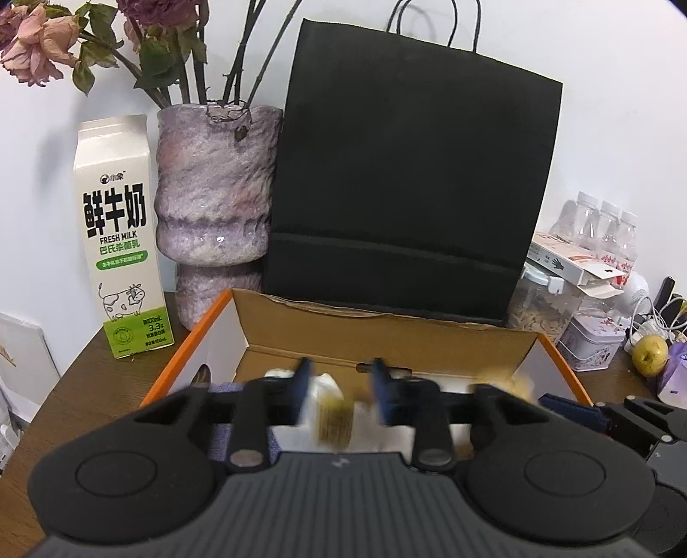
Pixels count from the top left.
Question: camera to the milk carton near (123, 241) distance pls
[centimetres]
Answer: About 22.8 centimetres

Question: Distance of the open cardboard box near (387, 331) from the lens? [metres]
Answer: About 0.295 metres

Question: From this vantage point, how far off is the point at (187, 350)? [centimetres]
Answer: About 20.5 centimetres

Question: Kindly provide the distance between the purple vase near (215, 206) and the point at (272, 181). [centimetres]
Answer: About 5.5 centimetres

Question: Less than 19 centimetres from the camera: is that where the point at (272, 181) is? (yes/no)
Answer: No

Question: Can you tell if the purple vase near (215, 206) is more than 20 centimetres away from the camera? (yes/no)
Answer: Yes

